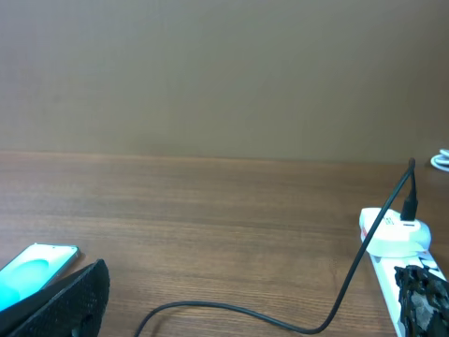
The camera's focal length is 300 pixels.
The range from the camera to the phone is 13.8 in.
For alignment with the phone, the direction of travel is left.
